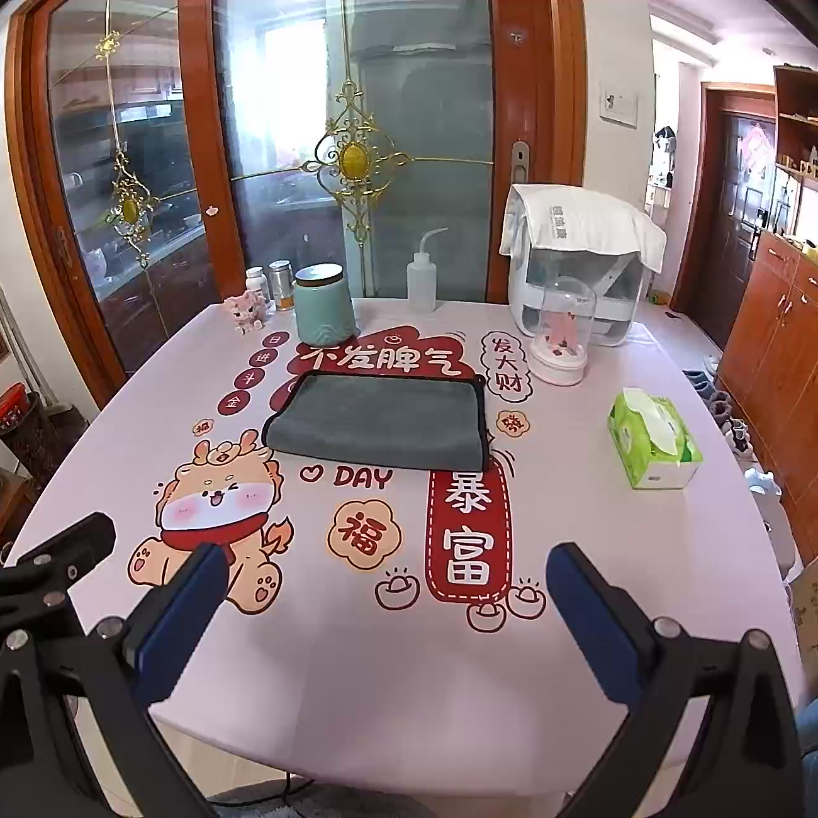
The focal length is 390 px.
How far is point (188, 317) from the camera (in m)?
1.05
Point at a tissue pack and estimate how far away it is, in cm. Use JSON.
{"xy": [660, 455], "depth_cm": 39.6}
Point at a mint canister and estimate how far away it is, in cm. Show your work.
Pixel: (324, 313)
Opposite edges: (294, 311), (351, 300)
Size in pixels = √((351 − 294)² + (311 − 300)²) = 58 px
True size ≈ 10.6 cm
Distance from the camera = focal length × true size ÷ size in pixels = 390 × 10.6 ÷ 58 = 71.3 cm
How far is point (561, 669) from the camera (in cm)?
28.8
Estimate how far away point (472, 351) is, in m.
0.68
